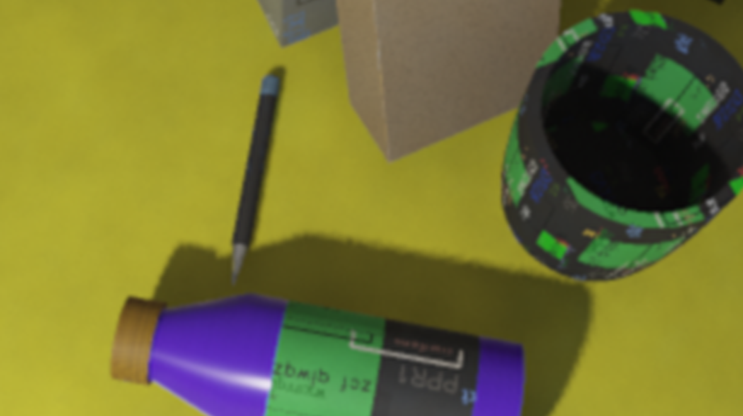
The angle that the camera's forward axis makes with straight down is 20 degrees.
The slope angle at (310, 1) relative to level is 90 degrees.
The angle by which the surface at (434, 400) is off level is 15 degrees.
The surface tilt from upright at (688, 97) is 2 degrees.
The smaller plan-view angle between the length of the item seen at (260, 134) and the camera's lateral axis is 82 degrees.
